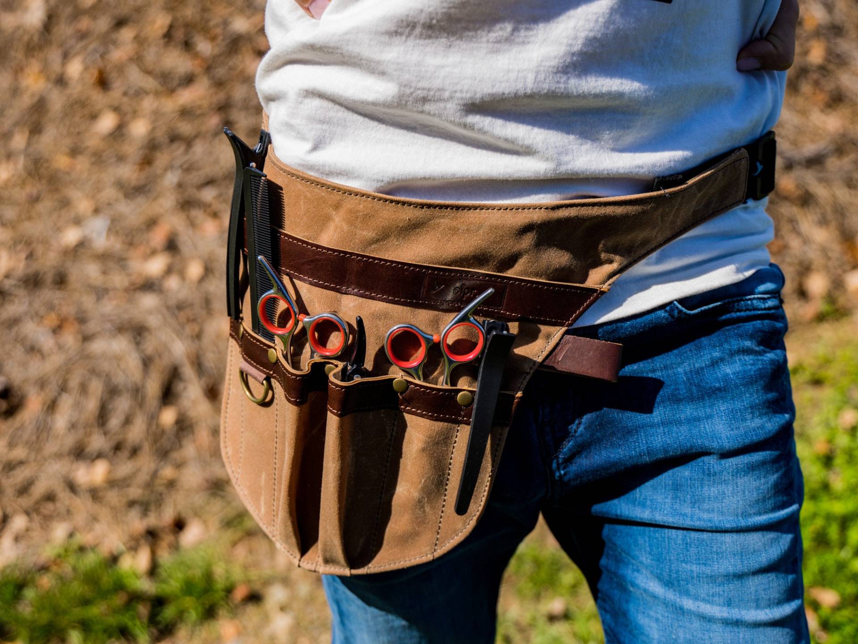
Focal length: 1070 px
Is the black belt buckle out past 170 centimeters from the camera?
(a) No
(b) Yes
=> a
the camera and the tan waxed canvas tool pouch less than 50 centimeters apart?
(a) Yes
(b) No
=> b
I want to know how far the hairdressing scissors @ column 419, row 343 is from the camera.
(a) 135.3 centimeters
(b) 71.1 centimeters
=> b
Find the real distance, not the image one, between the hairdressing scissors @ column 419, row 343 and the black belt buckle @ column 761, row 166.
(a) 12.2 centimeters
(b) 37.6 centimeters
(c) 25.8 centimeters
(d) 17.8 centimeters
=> c
